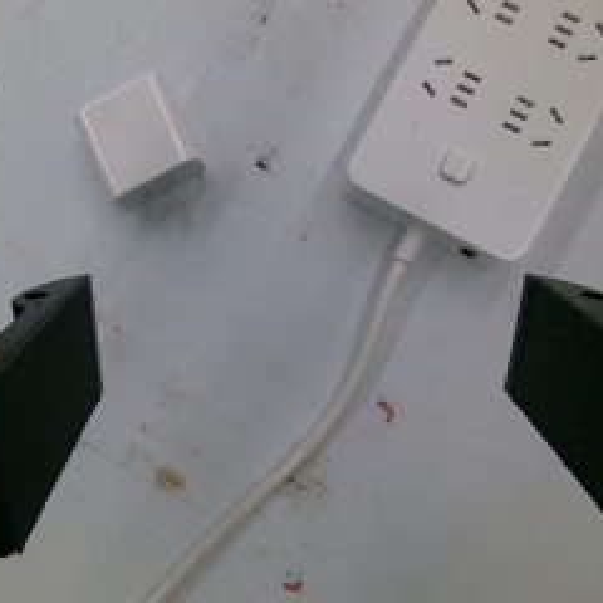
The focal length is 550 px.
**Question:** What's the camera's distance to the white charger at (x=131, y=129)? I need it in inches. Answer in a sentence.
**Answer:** From where the picture was taken, the white charger at (x=131, y=129) is about 10.0 in away.

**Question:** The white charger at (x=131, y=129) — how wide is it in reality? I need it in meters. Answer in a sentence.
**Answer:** The real width of the white charger at (x=131, y=129) is roughly 0.042 m.

